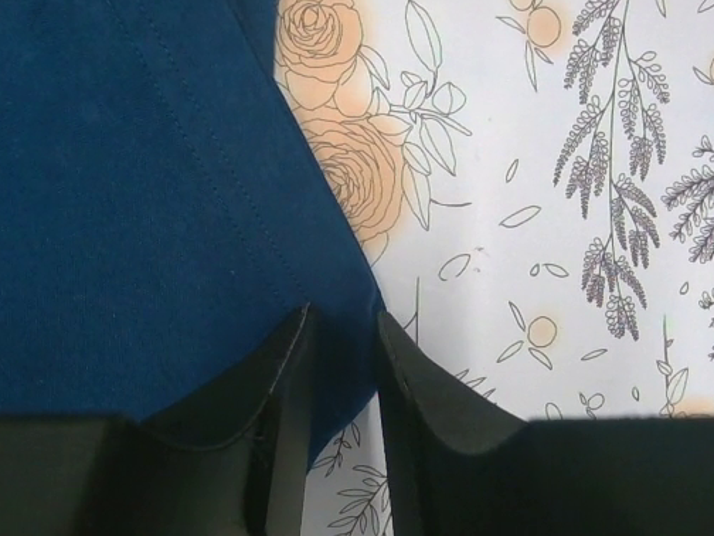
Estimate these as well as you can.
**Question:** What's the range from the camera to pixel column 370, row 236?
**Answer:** 15.6 cm.

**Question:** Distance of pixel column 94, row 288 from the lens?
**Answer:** 13.6 cm.

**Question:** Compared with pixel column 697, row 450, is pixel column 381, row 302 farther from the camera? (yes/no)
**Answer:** Yes.

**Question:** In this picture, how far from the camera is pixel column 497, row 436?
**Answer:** 7.0 cm.

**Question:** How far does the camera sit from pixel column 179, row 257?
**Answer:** 13.9 cm.

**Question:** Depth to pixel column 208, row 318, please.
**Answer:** 14.1 cm.

